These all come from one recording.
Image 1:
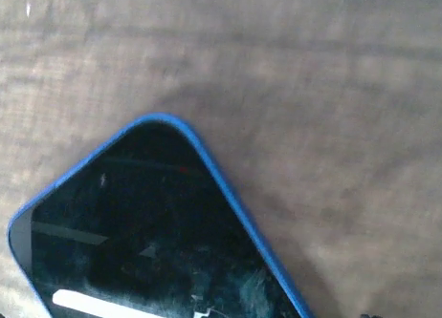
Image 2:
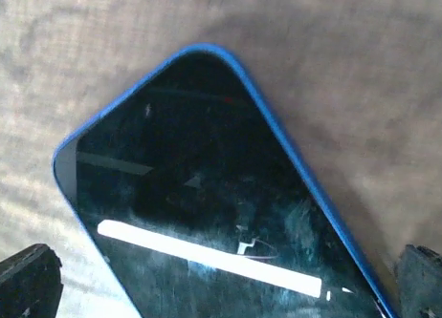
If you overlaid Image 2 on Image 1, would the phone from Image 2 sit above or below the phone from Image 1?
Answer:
above
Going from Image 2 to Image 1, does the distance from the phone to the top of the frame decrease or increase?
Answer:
increase
